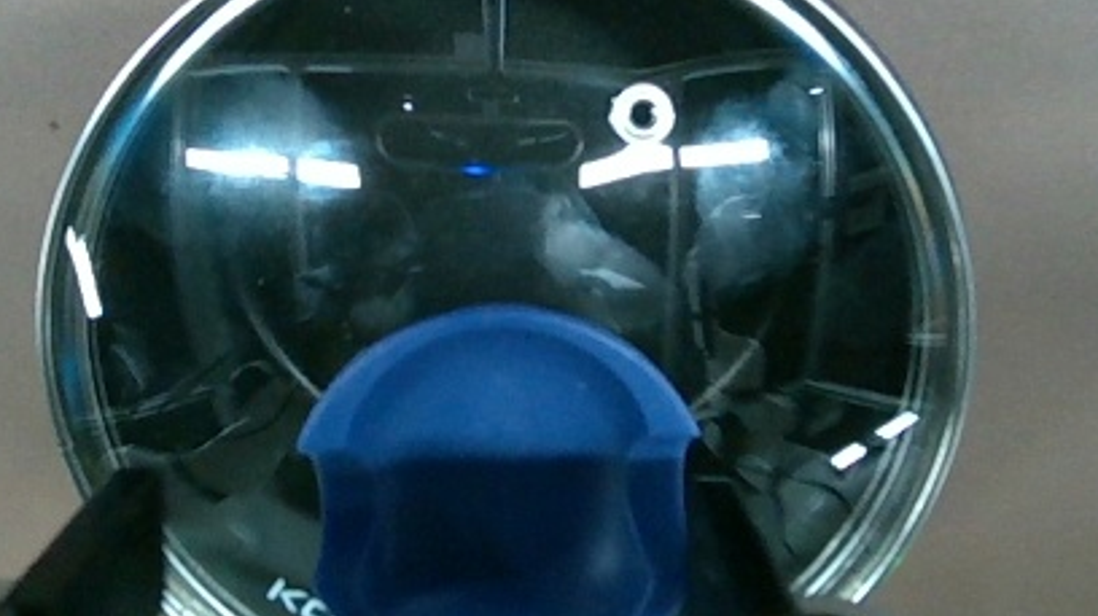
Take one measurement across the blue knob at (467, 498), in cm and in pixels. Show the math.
True size ≈ 5.1 cm
Edges: (321, 498), (684, 498)
Size in the image = 684 − 321 = 363 px
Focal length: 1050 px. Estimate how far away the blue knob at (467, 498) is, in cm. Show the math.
Depth = focal length × true size ÷ size in the image = 1050 × 5.1 ÷ 363 = 14.8 cm
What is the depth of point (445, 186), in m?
0.18
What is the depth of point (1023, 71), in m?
0.26
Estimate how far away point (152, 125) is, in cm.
18.3
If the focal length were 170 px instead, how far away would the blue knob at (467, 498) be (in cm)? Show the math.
Depth = focal length × true size ÷ size in the image = 170 × 5.1 ÷ 363 = 2.4 cm
